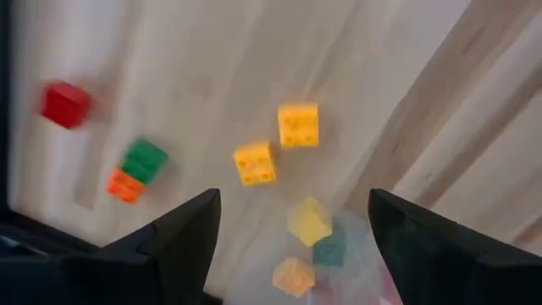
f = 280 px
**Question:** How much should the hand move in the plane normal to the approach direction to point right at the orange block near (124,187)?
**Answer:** 15.2 cm left, then 6.3 cm down

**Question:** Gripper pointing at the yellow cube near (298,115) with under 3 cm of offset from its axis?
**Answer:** yes

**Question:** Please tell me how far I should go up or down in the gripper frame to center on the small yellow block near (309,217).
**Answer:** 8.0 cm down

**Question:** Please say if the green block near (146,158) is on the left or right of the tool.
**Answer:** left

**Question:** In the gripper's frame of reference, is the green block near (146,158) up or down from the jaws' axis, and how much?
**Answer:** 3.4 cm down

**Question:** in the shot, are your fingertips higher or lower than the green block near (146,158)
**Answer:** lower

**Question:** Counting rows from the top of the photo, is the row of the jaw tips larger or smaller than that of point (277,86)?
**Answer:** larger

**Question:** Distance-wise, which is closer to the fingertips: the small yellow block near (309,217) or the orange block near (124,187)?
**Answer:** the small yellow block

